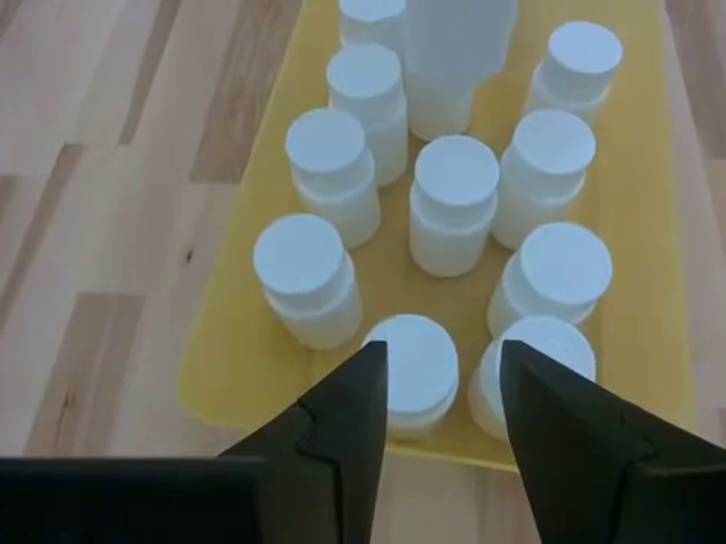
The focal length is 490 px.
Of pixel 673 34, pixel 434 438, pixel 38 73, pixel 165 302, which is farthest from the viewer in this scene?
pixel 38 73

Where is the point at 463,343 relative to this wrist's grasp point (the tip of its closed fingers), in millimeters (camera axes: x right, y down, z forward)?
(32, 17, 137)

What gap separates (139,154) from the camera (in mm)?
315

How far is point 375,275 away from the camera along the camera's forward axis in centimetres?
26.5

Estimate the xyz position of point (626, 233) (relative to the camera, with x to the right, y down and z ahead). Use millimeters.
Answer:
(145, -21, 260)

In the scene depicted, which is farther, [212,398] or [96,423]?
[96,423]

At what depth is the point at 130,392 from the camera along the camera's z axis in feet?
0.83

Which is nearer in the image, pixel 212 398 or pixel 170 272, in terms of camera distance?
pixel 212 398

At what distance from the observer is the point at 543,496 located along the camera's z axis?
0.08 metres

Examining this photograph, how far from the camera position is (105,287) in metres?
0.28

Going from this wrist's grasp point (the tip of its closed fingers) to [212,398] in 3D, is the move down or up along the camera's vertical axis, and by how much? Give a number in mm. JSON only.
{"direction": "down", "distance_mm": 30}

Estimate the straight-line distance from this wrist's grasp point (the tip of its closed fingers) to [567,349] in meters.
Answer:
0.08

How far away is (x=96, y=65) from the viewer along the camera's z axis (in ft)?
1.15

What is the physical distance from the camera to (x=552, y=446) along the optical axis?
0.249 feet

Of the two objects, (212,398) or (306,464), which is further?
(212,398)

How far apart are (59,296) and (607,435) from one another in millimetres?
291

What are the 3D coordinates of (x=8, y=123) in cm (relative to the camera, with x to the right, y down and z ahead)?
(-22.8, -9.6, 33.4)

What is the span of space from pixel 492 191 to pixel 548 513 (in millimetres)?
143

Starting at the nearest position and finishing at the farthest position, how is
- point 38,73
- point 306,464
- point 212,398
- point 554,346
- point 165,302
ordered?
1. point 306,464
2. point 554,346
3. point 212,398
4. point 165,302
5. point 38,73

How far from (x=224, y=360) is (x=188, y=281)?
8.5 centimetres

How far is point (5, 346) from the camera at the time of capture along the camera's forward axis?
268mm

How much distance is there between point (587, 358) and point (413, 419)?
0.07 metres

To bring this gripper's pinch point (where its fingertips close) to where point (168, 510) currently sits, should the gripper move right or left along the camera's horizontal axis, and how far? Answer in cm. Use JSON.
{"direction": "left", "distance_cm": 3.3}

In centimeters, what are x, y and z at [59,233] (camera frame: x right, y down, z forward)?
(-17.3, -2.2, 29.5)

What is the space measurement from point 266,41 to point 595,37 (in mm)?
220

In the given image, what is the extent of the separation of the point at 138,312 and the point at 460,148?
7.36 inches

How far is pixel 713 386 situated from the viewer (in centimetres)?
22.7
